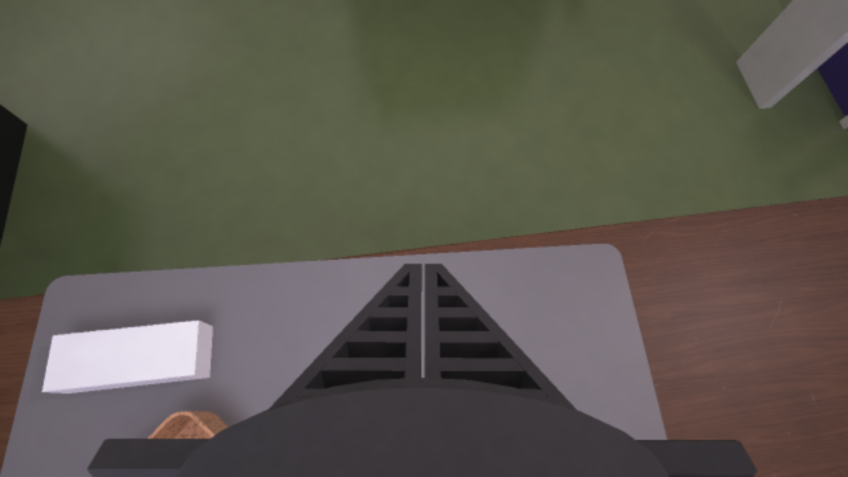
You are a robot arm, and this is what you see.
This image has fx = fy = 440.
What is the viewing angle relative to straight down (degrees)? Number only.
22
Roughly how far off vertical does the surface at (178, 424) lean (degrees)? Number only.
2
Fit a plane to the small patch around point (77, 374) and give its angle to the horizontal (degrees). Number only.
0
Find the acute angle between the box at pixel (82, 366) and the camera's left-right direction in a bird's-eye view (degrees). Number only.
6
